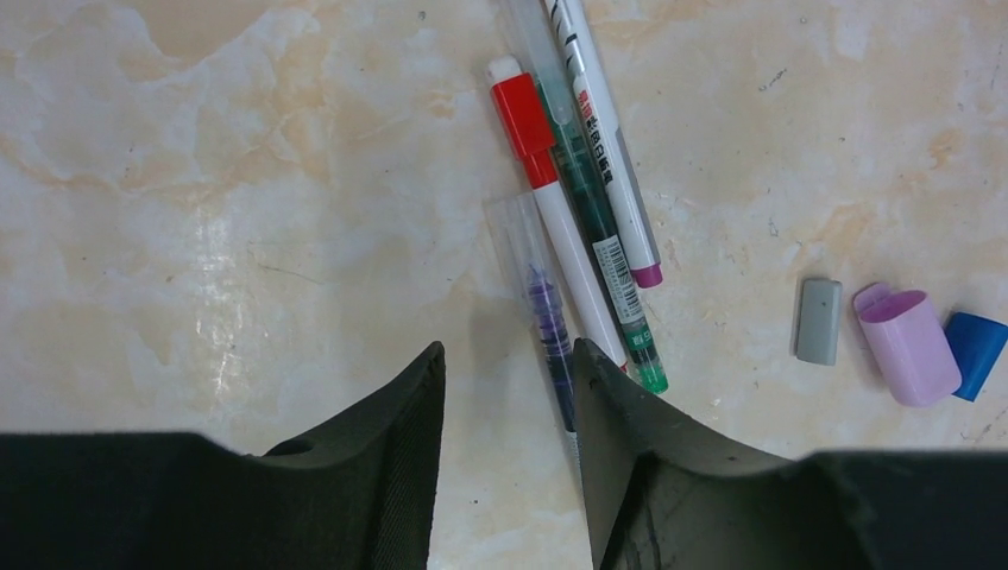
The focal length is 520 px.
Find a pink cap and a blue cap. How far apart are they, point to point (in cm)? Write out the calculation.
Pink cap: pixel (898, 317), depth ~ 17.7 cm
Blue cap: pixel (977, 335), depth ~ 18.9 cm
Offset across the image ~ 4.0 cm
Depth offset = 18.9 - 17.7 = 1.2 cm
Distance = sqrt(offset across the image**2 + depth offset**2) = sqrt(4.0**2 + 1.2**2) = 4.2 cm
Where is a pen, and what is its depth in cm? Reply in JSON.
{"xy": [599, 118], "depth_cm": 16.1}
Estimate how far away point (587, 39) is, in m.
0.157
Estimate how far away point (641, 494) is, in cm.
6.7
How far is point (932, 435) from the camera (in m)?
0.208
